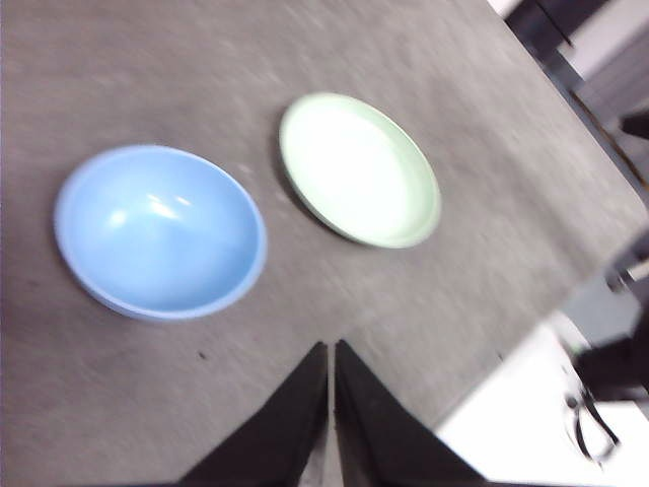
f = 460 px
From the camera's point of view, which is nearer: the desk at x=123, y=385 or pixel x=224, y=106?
desk at x=123, y=385
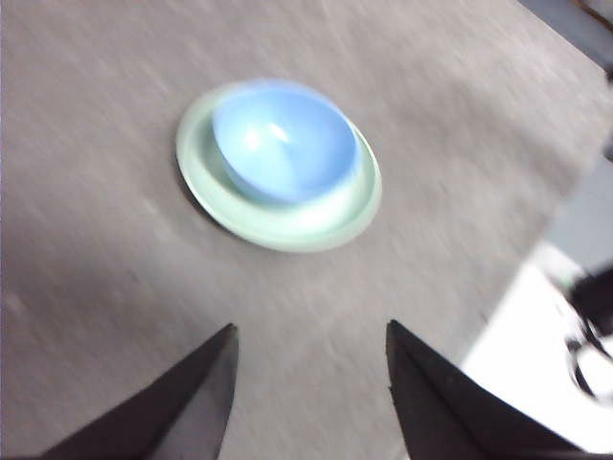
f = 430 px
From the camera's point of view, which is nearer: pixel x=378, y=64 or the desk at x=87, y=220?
desk at x=87, y=220
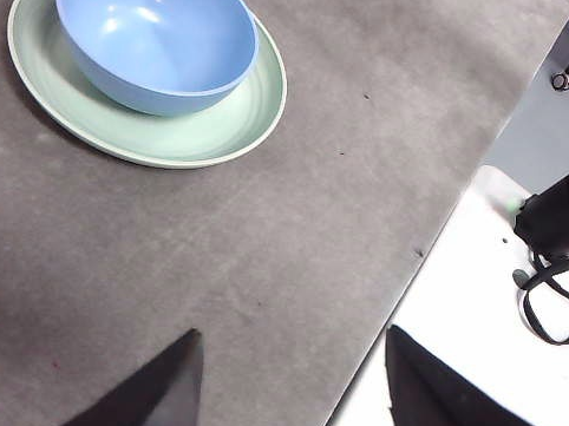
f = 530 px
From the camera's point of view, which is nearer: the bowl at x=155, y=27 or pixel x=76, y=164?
pixel x=76, y=164
